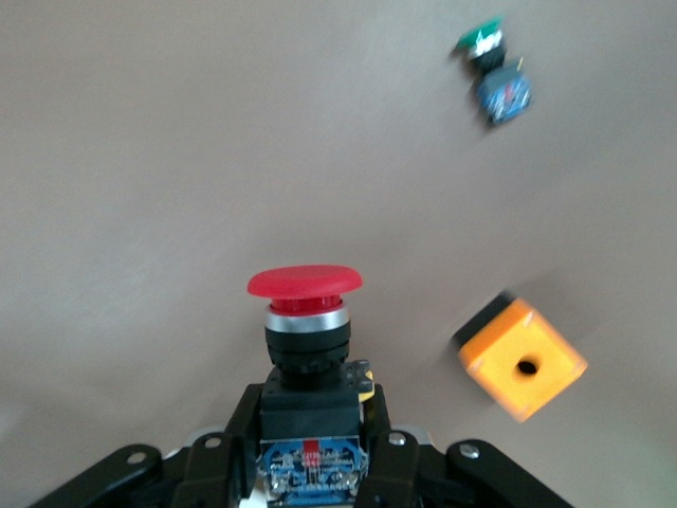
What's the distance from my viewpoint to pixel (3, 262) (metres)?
0.413 m.
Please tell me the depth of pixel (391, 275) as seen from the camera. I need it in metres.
0.410 m.
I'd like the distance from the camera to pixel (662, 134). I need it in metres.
0.374 m.
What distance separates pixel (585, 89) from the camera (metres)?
0.366 m.
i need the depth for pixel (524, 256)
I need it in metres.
0.403 m.
